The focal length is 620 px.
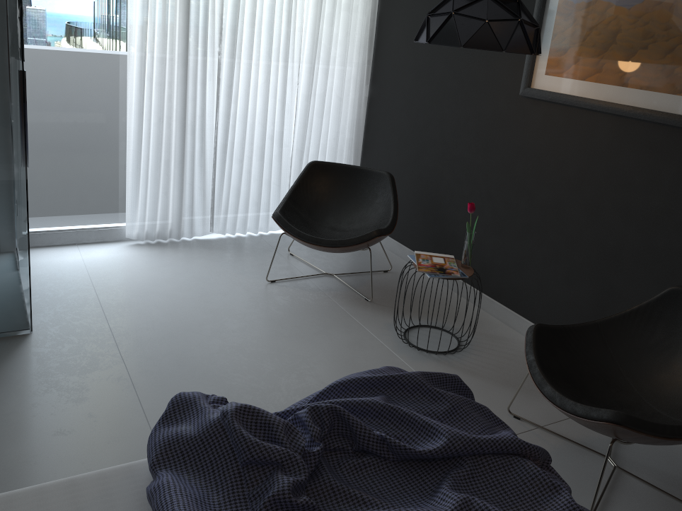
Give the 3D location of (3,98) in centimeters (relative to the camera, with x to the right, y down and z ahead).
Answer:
(-147, -68, 267)

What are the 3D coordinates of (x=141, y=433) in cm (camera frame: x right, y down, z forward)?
(-78, 69, 250)

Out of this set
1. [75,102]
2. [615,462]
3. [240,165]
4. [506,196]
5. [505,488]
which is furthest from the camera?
[240,165]

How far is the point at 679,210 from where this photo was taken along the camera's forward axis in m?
2.78

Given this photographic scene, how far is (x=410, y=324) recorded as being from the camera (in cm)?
364

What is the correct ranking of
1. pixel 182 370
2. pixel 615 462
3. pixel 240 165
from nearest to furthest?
pixel 615 462, pixel 182 370, pixel 240 165

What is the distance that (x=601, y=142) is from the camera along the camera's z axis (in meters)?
3.08

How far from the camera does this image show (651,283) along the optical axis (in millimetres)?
2940

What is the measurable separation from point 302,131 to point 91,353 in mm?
2357

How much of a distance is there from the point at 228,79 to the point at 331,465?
10.6 feet

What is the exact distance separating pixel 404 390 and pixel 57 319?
218 cm

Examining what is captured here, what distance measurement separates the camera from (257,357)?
3127mm

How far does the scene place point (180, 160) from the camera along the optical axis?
429 centimetres

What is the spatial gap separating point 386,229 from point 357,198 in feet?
1.77

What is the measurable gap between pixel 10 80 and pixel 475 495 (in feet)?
8.11

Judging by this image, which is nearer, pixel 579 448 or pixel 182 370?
pixel 579 448

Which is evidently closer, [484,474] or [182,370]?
[484,474]

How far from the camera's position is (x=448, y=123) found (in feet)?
13.3

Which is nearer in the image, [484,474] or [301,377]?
[484,474]

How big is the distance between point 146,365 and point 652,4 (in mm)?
2844

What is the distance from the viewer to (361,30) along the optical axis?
15.1 ft

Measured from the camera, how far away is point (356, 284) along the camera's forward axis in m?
4.11

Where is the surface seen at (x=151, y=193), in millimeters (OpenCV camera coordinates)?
(-1322, -434, 4316)
